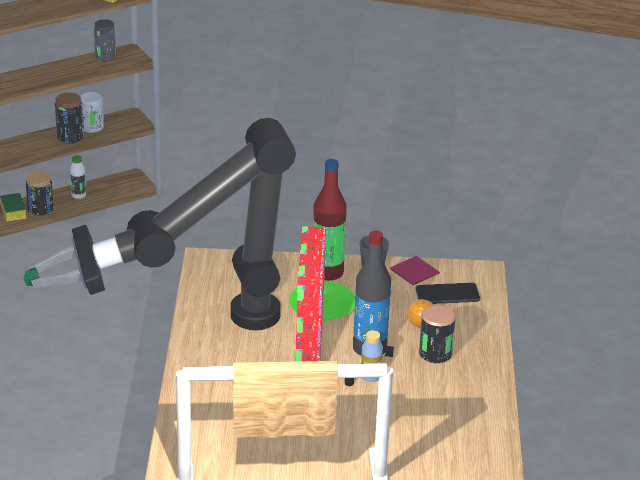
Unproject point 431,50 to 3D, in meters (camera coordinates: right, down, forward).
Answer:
(0.416, -0.707, 6.636)

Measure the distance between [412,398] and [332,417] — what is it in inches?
14.81

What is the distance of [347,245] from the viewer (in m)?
5.540

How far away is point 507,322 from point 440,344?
0.238 metres

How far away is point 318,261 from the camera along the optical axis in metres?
3.742

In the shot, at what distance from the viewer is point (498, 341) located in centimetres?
398.2

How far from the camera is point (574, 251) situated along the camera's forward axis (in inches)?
218.47

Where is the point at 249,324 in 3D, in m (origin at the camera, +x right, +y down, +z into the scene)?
(-0.158, 0.189, 3.977)

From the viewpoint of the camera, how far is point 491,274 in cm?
420.0

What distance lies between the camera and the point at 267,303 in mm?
3990

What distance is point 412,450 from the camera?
12.021 ft

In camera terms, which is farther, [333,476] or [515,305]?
[515,305]

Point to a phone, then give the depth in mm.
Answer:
[448, 293], 4116 mm

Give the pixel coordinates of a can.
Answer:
[437, 334]

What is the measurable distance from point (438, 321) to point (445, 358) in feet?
0.324

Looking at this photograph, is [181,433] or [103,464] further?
[103,464]

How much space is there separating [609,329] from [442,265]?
3.786 feet

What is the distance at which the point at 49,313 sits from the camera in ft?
17.060

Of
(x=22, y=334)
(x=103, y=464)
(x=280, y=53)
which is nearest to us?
(x=103, y=464)
